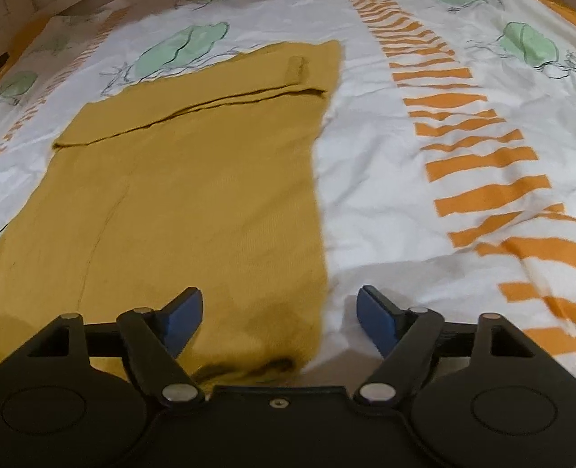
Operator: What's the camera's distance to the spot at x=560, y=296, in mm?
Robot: 122 millimeters.
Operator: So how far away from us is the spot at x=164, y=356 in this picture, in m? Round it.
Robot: Looks like 0.07 meters.
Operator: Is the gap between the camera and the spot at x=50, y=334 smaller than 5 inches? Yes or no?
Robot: yes
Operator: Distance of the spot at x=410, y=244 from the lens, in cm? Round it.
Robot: It's 20 centimeters away.
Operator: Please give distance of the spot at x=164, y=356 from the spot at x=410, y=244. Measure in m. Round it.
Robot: About 0.17 meters apart.
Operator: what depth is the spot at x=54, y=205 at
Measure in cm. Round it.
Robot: Looks like 31 centimeters.
